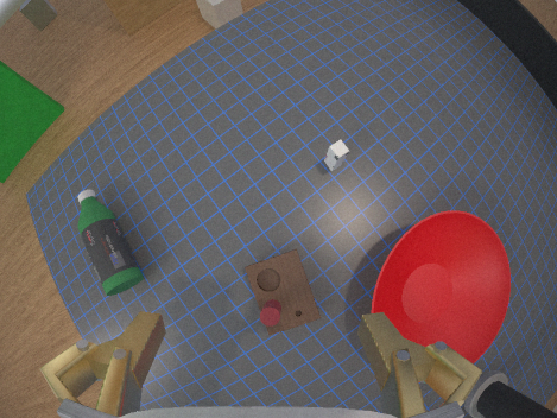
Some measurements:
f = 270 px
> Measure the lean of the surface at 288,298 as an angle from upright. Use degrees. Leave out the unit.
90
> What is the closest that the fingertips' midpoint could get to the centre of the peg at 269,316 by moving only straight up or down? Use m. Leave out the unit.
0.043
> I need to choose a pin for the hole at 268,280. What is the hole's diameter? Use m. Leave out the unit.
0.029
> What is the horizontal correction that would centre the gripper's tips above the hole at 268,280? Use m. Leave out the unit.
0.016
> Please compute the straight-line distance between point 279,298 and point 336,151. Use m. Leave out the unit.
0.191
